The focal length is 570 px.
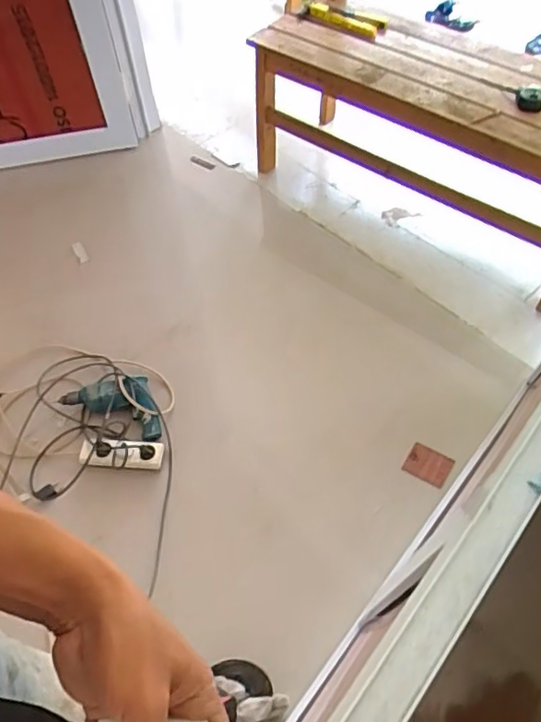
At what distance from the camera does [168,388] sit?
147.4 centimetres

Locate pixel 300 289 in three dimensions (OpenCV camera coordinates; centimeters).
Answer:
(9.8, -22.8, 182.2)

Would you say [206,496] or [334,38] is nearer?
[206,496]

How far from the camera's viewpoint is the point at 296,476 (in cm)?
150.3

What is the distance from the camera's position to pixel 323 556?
1404 millimetres

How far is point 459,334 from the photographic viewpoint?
1.61m

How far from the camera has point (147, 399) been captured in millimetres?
1388

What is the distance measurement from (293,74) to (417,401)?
1.01m

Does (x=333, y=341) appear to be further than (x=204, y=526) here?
Yes

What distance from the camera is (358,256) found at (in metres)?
1.71

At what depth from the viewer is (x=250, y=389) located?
1.58 m

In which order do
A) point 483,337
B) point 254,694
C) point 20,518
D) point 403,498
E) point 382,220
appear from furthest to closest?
1. point 382,220
2. point 483,337
3. point 403,498
4. point 254,694
5. point 20,518

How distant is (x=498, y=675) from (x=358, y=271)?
1.08 m

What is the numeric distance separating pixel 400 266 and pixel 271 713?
3.950ft

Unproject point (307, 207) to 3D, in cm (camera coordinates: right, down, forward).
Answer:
(12.3, -51.2, 188.2)

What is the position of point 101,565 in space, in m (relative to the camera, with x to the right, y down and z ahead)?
(-0.104, 0.126, 0.353)

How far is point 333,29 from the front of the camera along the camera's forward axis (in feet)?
5.53

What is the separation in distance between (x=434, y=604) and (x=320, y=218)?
1.56 m

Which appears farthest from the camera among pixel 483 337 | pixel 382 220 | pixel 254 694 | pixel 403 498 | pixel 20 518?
pixel 382 220

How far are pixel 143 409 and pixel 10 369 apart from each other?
1.396ft

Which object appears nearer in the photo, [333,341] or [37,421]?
[37,421]

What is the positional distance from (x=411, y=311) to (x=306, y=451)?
20.70 inches

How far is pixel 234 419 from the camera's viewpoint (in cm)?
156.5
